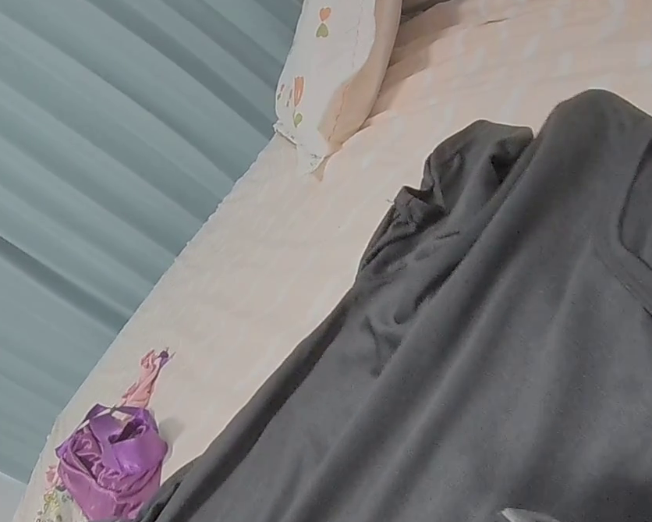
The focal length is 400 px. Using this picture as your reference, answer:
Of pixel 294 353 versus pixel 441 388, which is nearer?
pixel 441 388

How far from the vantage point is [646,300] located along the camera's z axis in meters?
0.132

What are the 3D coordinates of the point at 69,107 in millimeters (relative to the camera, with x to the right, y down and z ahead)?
(-952, -610, 1334)

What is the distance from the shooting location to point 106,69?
131.2 centimetres

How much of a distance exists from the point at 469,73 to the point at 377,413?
1.224 ft

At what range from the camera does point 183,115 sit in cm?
144.4

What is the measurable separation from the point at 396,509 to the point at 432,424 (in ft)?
0.137

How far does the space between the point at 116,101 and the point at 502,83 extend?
1.451 m

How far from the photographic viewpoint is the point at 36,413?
1.883m

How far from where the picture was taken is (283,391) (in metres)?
0.279

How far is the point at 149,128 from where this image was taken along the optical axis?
4.702ft

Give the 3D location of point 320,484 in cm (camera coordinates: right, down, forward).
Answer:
(-0.2, 11.8, 19.5)

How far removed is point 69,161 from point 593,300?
173.6 centimetres

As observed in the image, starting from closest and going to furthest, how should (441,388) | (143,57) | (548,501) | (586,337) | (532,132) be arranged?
(548,501) < (586,337) < (441,388) < (532,132) < (143,57)

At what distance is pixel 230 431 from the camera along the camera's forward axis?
0.285 meters

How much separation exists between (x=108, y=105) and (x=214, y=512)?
1.539m

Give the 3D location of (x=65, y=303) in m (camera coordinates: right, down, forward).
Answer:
(-1.206, 0.170, 1.652)

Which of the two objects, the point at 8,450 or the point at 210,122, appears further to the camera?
the point at 8,450

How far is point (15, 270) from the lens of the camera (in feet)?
5.047

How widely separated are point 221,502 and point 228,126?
1.450 metres

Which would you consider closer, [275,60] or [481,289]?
[481,289]

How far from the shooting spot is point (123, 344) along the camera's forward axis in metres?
1.109

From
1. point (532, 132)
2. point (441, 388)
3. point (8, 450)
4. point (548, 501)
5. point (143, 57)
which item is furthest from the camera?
point (8, 450)
